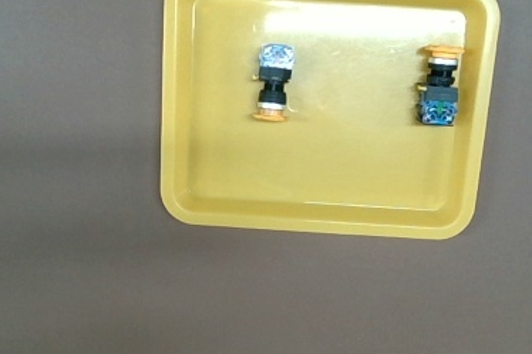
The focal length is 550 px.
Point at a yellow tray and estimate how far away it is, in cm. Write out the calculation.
Location: (352, 167)
Endpoints: (162, 93), (486, 112)
Size in the image = √((486 - 162)² + (112 - 93)²) = 325 px
Actual size ≈ 33.2 cm
Depth = focal length · actual size / size in the image = 550 · 33.2 / 325 = 56.2 cm
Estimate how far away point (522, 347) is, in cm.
63.0
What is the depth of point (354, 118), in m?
0.591
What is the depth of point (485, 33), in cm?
54.5
